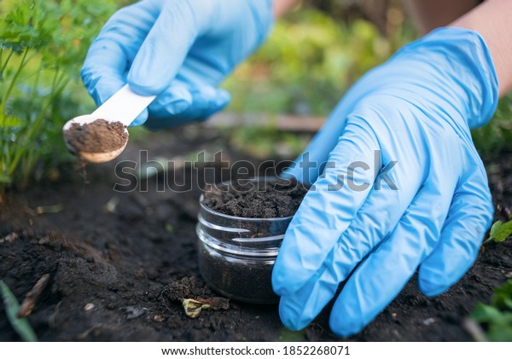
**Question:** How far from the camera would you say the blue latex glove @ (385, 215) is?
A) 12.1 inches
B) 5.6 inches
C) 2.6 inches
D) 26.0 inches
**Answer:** A) 12.1 inches

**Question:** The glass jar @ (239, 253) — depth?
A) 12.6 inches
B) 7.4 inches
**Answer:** A) 12.6 inches

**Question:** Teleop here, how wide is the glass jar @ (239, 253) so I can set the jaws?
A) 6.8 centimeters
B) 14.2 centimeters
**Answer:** A) 6.8 centimeters

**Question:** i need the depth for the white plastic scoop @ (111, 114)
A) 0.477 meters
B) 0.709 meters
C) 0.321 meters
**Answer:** C) 0.321 meters

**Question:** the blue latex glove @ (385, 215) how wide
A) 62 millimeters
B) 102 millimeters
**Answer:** B) 102 millimeters

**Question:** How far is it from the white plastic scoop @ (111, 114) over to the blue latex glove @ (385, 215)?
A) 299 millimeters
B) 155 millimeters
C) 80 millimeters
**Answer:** B) 155 millimeters

